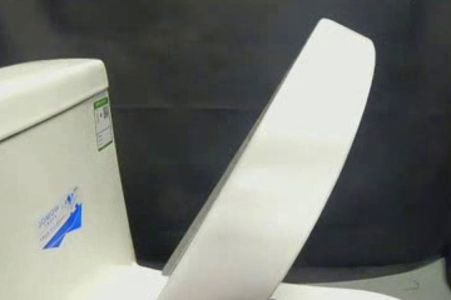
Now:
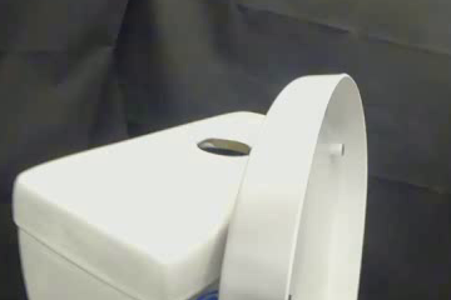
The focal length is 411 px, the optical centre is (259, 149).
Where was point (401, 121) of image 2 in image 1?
[242, 53]
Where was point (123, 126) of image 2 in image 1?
out of view
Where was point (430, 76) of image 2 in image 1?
[262, 4]
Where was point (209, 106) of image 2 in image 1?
hidden
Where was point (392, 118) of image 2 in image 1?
[232, 51]
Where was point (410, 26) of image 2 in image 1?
out of view
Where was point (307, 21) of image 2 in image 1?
out of view
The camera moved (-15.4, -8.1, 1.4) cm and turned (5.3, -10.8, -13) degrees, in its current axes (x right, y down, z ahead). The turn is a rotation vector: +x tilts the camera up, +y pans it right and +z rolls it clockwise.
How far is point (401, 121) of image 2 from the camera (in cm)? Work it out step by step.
Same point in image 1: (242, 53)
Lens distortion: too large to triangulate
Depth by eye ≈ 95.9 cm
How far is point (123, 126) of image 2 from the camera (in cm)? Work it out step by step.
Same point in image 1: out of view, so can't triangulate
Depth by eye ≈ 100.4 cm
